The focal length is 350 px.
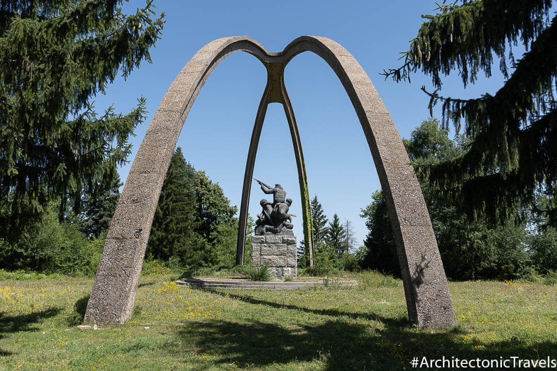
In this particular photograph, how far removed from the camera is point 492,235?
60.2 ft

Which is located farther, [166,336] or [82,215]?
[82,215]

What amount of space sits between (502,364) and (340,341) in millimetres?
2070

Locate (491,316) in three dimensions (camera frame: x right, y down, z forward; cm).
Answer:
(419, 257, 686)

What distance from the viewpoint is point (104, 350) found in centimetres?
477

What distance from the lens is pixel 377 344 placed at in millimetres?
5020

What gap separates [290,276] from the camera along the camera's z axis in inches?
547

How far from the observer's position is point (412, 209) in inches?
266

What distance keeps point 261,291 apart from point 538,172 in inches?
326

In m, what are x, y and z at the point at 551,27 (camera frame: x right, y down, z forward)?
(3.10, -1.80, 3.97)

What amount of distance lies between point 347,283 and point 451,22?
394 inches

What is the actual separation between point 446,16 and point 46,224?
21.7 meters

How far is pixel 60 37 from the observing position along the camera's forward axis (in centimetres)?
605

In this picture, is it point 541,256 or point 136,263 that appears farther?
point 541,256

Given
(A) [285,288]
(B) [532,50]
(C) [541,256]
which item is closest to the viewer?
(B) [532,50]

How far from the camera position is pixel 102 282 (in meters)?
6.40

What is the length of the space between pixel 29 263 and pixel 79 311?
17.8m

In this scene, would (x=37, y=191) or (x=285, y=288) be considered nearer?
(x=37, y=191)

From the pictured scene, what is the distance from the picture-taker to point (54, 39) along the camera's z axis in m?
5.94

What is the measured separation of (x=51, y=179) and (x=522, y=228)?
71.6 ft

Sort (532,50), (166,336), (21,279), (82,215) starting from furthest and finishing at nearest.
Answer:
(82,215) → (21,279) → (166,336) → (532,50)

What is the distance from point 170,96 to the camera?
816cm

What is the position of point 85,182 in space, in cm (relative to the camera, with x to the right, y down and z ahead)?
(-459, -8, 829)
